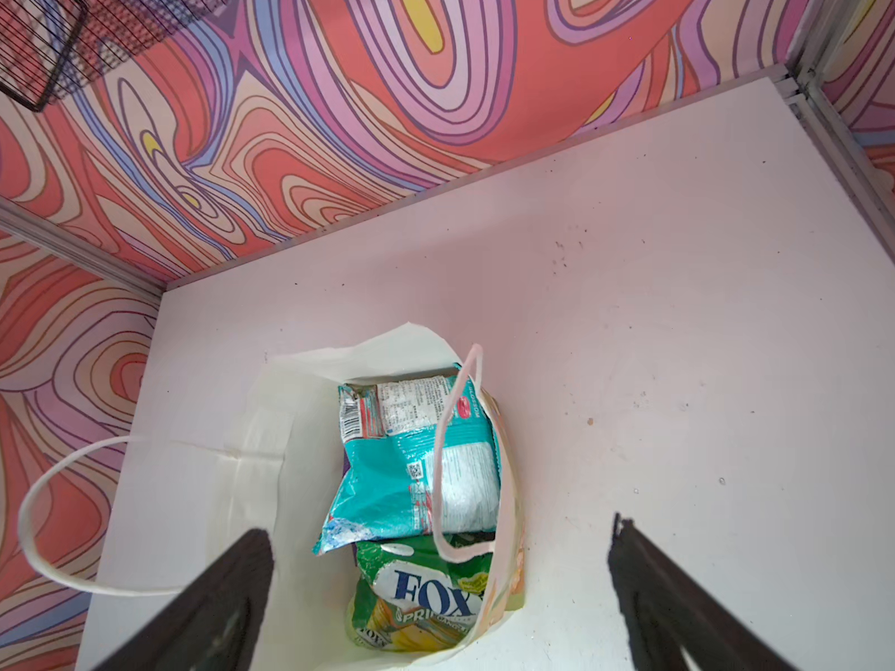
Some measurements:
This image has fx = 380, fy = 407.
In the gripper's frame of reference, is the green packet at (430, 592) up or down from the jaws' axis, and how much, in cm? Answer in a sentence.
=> The green packet at (430, 592) is 17.4 cm down.
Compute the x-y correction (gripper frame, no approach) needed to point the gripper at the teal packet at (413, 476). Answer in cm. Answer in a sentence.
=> To line the gripper up with the teal packet at (413, 476) in its own frame, it should move 2.1 cm to the left and 13.7 cm down.
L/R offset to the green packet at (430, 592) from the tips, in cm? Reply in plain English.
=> 0.6 cm to the left to line up with the green packet at (430, 592).
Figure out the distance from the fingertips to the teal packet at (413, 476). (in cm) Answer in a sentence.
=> The fingertips are 20.8 cm from the teal packet at (413, 476).
